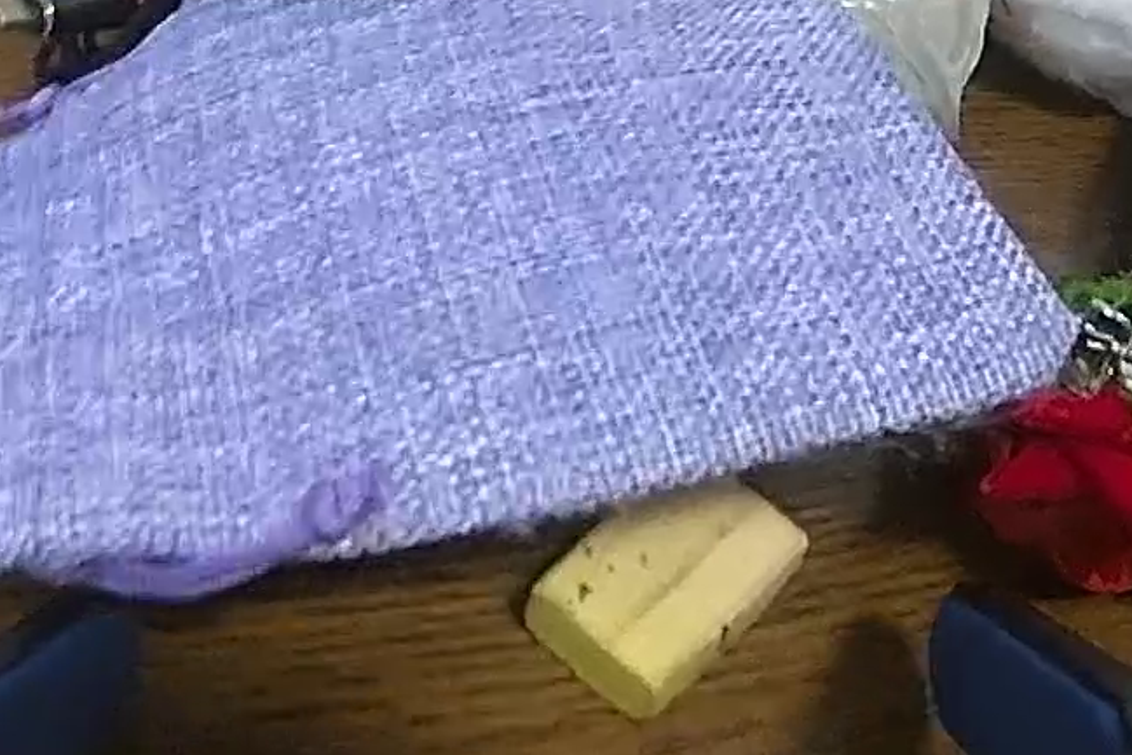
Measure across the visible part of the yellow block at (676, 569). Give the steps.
True size ≈ 3.2 cm
Edge pixels: (576, 670), (753, 493)
Size in the image = sqrt((753 - 576)^2 + (670 - 493)^2) = 250 px
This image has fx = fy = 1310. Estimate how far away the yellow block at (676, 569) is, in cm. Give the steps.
Depth = focal length * true size / size in the image = 1310 * 3.2 / 250 = 16.8 cm
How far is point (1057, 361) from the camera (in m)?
0.142
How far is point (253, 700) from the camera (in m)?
0.153
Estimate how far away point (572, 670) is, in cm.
16.0
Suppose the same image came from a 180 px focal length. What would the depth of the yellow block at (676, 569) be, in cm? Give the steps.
Depth = focal length * true size / size in the image = 180 * 3.2 / 250 = 2.3 cm
